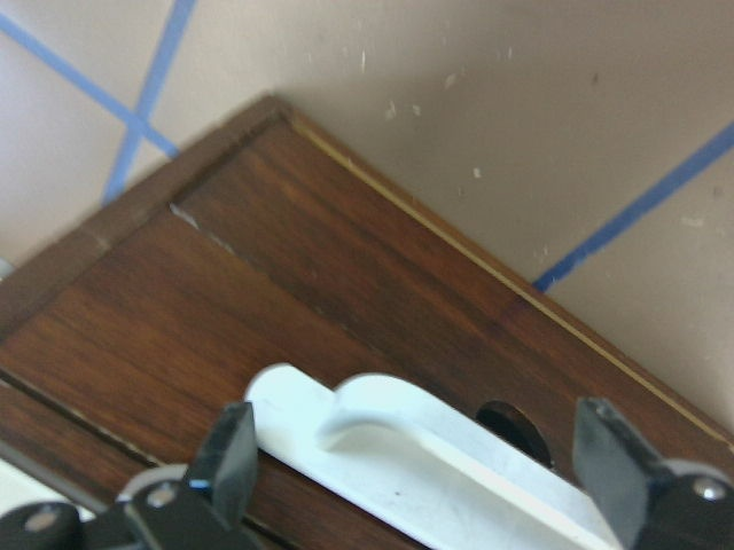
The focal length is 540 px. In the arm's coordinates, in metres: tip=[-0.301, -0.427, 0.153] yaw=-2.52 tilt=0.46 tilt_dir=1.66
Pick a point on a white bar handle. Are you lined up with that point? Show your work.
White bar handle: at (390, 431)
Spot straight below the gripper: (414, 403)
Offset right in the picture ~ -0.005 m
Offset up in the picture ~ 0.000 m
Picture right, in the arm's axes = (cos(yaw), sin(yaw)) = (cos(-2.52), sin(-2.52)) = (-0.813, -0.582)
Picture up, in the arm's axes = (-sin(yaw), cos(yaw)) = (0.582, -0.813)
Move = offset right * picture right + offset up * picture up = -0.005 * (-0.813, -0.582) + 0.000 * (0.582, -0.813) = (0.004, 0.003) m
Target = tip + move = (-0.301, -0.427) + (0.004, 0.003) = (-0.297, -0.424) m
Length of the move = sqrt(0.004**2 + 0.003**2) = 0.005 m
Lined up (within 0.02 m)? 0.005 < 0.02, so yes
